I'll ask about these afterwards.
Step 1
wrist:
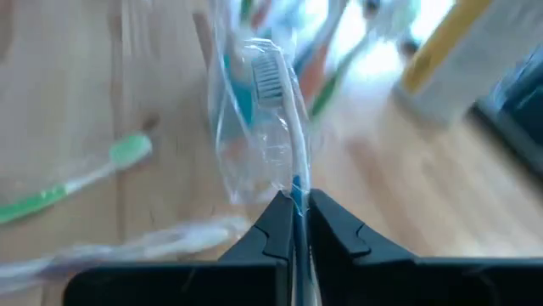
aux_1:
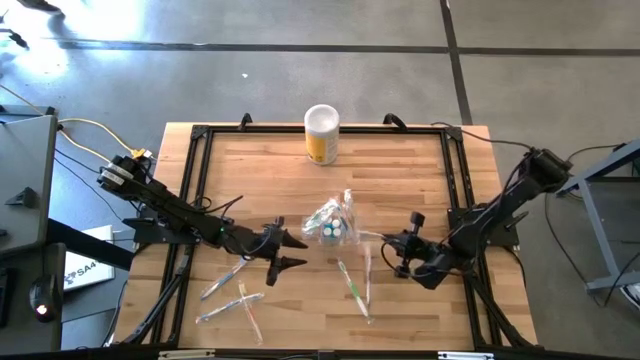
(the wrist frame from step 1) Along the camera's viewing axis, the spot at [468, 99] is thirty-six centimetres out.
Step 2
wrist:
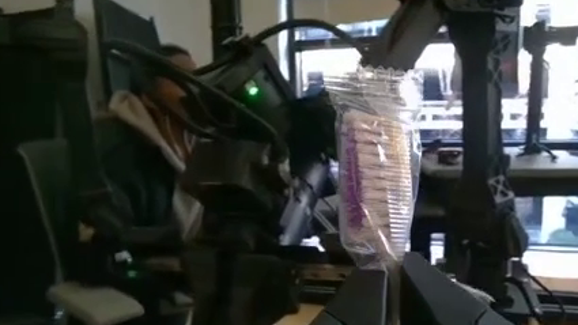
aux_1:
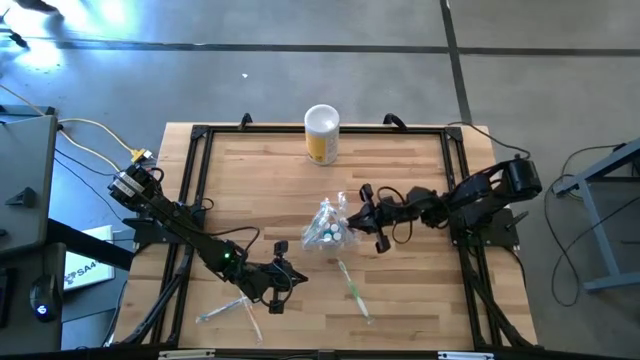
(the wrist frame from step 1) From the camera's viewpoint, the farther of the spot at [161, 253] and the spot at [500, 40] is the spot at [500, 40].
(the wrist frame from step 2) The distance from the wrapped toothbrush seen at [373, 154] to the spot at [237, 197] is eighteen centimetres.
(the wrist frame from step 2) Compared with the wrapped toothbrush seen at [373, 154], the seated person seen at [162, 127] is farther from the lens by one hundred five centimetres.
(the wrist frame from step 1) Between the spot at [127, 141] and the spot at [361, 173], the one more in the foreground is the spot at [127, 141].
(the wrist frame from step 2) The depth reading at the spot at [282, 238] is twenty-nine centimetres.
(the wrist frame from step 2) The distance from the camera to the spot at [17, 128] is two hundred twenty centimetres.
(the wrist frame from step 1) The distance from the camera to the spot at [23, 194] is eighteen centimetres.
